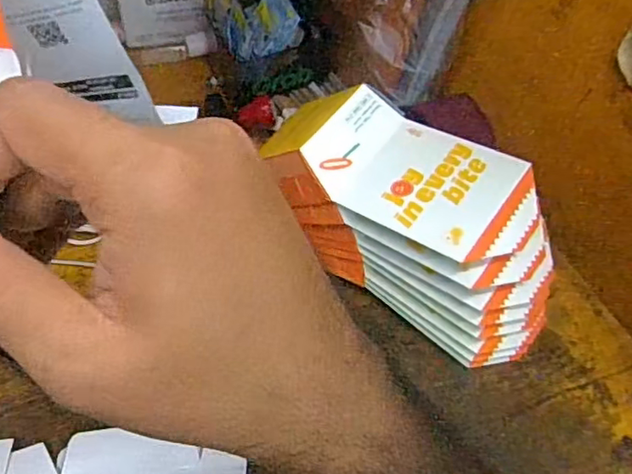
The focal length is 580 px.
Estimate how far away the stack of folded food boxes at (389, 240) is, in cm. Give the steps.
Opposite edges: (272, 134), (544, 324)
Physical size ~ 28.6 cm
Apparent size = sqrt((544 - 272)**2 + (324 - 134)**2) = 332 px
Depth = focal length * physical size / apparent size = 580 * 28.6 / 332 = 50.0 cm
